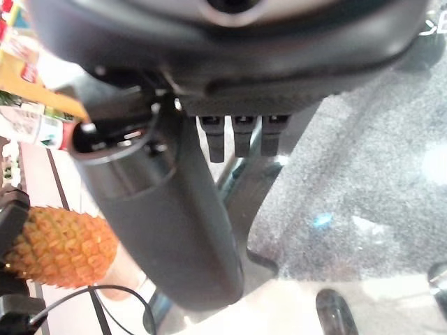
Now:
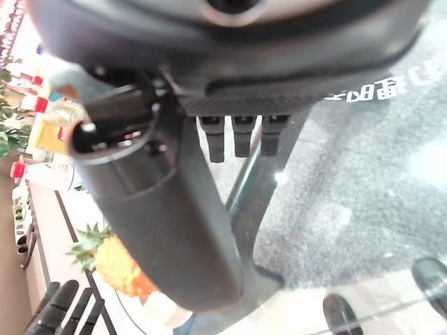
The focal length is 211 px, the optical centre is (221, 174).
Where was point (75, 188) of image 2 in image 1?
[42, 142]
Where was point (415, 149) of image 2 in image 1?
out of view
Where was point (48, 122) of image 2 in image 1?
[9, 54]
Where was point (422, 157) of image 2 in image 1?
out of view
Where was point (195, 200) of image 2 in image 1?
on the gripper
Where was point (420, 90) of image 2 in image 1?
out of view
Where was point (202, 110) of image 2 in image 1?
on the gripper
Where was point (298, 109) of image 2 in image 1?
on the gripper
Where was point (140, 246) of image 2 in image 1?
on the gripper
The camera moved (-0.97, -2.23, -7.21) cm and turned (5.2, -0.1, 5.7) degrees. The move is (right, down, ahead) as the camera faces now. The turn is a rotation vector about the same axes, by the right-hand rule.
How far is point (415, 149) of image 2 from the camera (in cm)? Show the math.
In image 1: out of view, so can't triangulate
Depth by eye ≈ 17.8 cm
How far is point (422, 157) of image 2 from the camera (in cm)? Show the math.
In image 1: out of view, so can't triangulate
Depth by eye ≈ 17.5 cm
